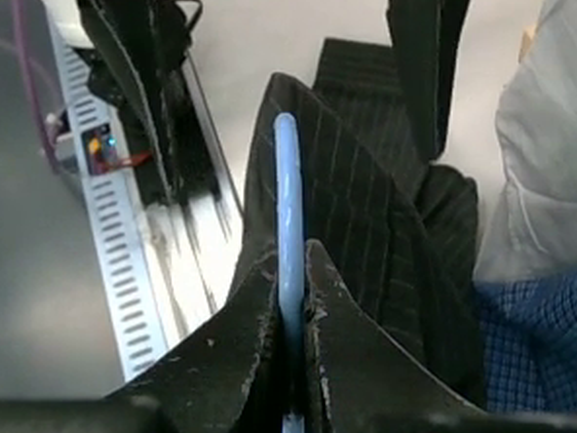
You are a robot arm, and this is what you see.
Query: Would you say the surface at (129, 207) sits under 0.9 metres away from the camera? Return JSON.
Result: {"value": true}
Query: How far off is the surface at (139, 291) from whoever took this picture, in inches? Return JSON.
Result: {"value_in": 26}
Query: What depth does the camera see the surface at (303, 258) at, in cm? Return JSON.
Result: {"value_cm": 12}
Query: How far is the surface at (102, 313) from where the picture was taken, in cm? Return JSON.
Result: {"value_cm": 65}
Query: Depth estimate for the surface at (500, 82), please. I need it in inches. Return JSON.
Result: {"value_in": 27}
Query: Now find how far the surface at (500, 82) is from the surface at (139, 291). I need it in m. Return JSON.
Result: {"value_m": 0.37}
